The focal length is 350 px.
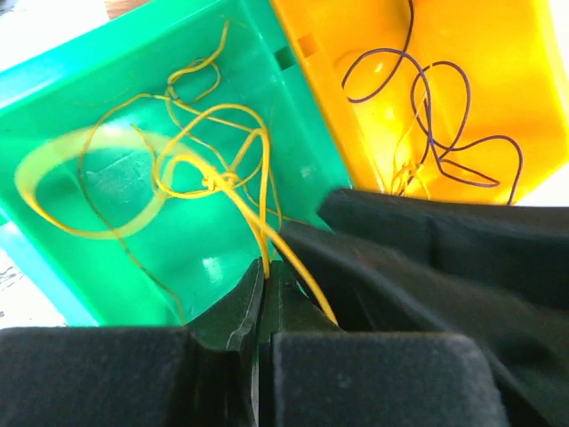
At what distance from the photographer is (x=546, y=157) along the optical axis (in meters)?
0.186

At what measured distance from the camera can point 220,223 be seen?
20.9 centimetres

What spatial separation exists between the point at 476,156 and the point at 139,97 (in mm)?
200

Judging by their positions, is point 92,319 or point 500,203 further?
point 500,203

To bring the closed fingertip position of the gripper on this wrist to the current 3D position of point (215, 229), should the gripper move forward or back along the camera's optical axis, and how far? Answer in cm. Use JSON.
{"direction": "forward", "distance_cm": 6.0}

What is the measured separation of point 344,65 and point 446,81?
0.212 feet

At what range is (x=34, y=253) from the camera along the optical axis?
0.379ft

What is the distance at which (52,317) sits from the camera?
19.9 centimetres

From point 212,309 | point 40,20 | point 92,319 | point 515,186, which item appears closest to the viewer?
point 212,309

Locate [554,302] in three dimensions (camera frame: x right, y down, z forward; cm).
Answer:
(6.9, 2.2, 8.9)

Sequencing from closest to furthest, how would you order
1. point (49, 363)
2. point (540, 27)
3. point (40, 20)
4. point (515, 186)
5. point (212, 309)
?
point (49, 363), point (212, 309), point (540, 27), point (40, 20), point (515, 186)

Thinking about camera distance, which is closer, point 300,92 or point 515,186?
point 300,92

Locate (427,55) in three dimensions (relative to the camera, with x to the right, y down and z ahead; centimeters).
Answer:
(8.7, -10.1, 21.5)

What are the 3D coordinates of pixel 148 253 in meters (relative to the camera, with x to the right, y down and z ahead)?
(-0.080, 0.021, 0.201)

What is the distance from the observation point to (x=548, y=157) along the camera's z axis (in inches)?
7.30

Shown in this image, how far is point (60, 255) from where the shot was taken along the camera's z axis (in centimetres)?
12.4

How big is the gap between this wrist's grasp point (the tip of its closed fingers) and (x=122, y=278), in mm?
77

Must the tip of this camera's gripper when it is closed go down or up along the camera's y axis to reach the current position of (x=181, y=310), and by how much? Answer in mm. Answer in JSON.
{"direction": "down", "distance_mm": 38}

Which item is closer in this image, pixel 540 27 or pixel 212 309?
pixel 212 309

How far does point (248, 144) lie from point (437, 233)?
12.1cm

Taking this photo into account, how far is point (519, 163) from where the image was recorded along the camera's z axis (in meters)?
0.196

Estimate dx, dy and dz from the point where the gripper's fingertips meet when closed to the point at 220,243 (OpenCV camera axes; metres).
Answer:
(-0.034, -0.003, 0.063)

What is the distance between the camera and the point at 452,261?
10.6 centimetres

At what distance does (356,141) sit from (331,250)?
0.184ft

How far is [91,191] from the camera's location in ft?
0.601

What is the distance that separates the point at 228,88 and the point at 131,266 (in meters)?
0.110

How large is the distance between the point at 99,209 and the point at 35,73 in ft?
0.303
